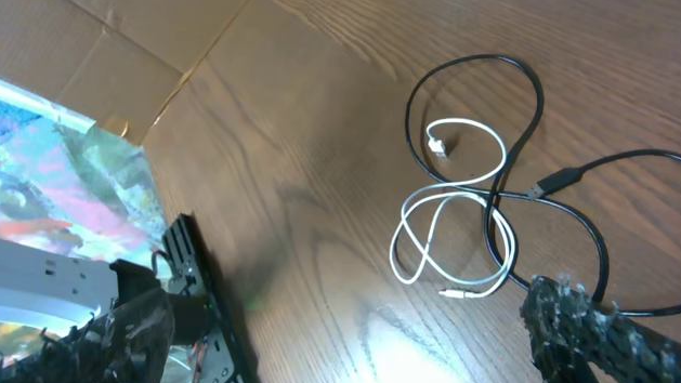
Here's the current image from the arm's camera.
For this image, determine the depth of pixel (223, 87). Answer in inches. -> 27.8 in
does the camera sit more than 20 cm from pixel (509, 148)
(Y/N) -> Y
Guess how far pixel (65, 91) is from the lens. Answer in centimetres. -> 71.1 cm
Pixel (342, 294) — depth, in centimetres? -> 39.4 cm
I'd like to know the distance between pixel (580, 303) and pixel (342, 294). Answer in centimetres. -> 33.6 cm
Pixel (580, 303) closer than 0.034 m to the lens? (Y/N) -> N
